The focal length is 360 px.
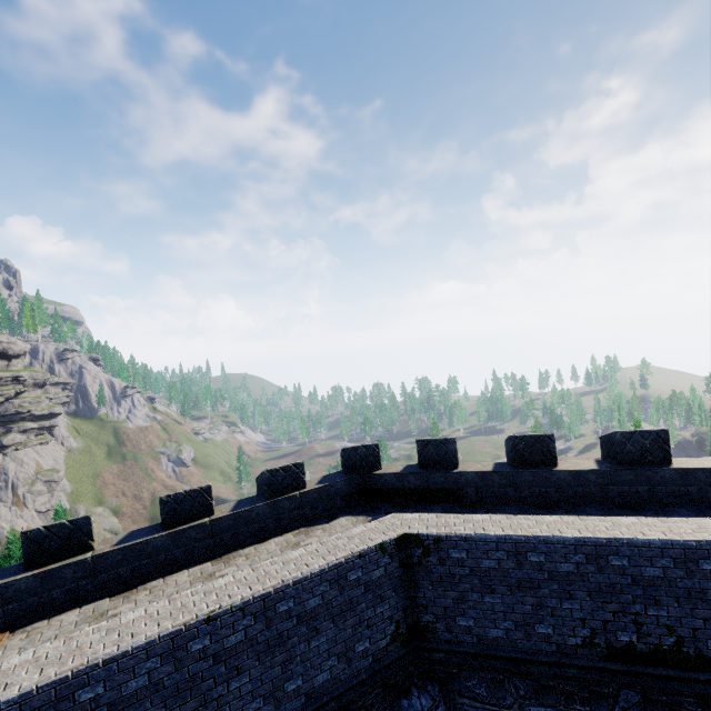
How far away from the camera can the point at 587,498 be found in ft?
35.1

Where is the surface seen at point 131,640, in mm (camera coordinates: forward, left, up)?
(5699, 3589, -4568)

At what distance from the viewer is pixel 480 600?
775 centimetres

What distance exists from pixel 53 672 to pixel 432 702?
300 inches

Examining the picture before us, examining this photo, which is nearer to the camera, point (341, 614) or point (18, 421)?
point (341, 614)

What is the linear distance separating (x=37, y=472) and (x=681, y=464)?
97425 millimetres

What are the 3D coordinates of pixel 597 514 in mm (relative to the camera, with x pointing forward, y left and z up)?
(9992, -6792, -4481)

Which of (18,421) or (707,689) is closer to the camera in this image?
(707,689)

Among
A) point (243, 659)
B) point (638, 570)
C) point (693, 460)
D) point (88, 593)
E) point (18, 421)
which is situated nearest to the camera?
point (243, 659)

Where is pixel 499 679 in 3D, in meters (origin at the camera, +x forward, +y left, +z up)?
(7.86, -3.18, -7.16)

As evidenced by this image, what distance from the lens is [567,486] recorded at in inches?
426

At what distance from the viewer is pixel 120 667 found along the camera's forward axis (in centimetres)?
553

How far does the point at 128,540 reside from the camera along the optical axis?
9.25m

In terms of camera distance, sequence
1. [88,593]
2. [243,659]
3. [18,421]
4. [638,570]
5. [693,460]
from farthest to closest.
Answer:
[18,421]
[693,460]
[88,593]
[638,570]
[243,659]

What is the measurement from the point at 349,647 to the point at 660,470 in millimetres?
9678

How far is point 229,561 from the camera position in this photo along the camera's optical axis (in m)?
9.66

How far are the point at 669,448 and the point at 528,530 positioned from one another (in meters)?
6.14

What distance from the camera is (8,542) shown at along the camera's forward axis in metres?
32.4

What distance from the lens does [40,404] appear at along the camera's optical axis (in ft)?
254

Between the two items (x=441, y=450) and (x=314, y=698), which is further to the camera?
(x=441, y=450)

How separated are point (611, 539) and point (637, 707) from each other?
3798 millimetres

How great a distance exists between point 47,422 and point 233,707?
97.7 m

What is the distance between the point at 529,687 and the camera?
26.2 ft
